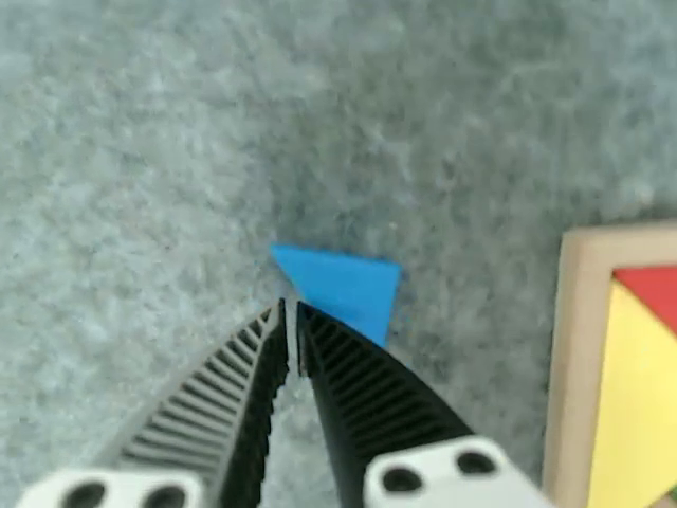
Work out how far the spot at (x=497, y=38) is from the camera's viewpoint. Answer in a sentence.

The distance between the lens and the spot at (x=497, y=38) is 11.6 centimeters.

Does the spot at (x=292, y=446) sit beyond the 7.4 centimeters mark from the camera? Answer yes or no.

Yes

What's the distance to the spot at (x=408, y=339) from the camera position? Answer in a sentence.

The depth of the spot at (x=408, y=339) is 13.6 centimeters.

How much distance separates the camera from the spot at (x=543, y=206)? Answer in a sentence.

The camera sees the spot at (x=543, y=206) at a depth of 12.7 centimeters.

What's the depth to the spot at (x=141, y=168)? Answer in a sentence.

As far as I can tell, the spot at (x=141, y=168) is 12.0 centimeters from the camera.

How far does the camera sit from the spot at (x=44, y=465)? Answer in a sentence.

In camera coordinates, the spot at (x=44, y=465) has a depth of 14.2 centimeters.

How far are the spot at (x=543, y=206) and the spot at (x=44, y=465) from each other? Answer in a sentence.

The direct distance between the spot at (x=543, y=206) and the spot at (x=44, y=465) works out to 16.1 centimeters.

